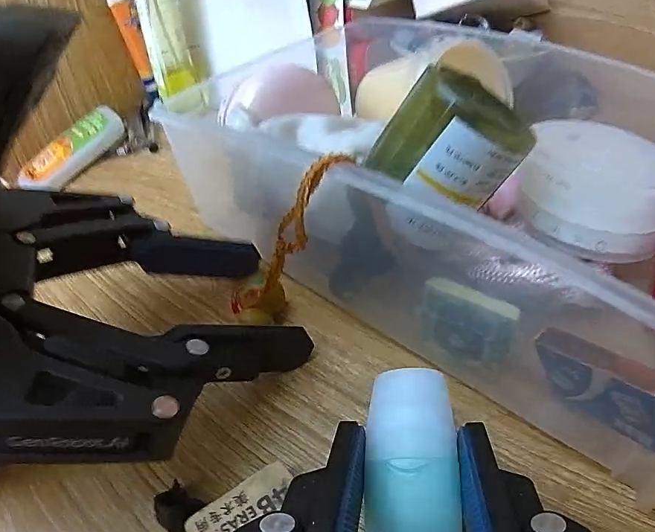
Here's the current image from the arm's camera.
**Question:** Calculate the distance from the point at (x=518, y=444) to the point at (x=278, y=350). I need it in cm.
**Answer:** approximately 9.0 centimetres

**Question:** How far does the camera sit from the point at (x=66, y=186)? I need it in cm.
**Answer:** approximately 36.1 centimetres

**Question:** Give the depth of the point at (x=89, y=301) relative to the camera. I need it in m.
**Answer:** approximately 0.233 metres

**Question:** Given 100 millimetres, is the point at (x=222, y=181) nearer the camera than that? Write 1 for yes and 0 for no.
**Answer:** 0

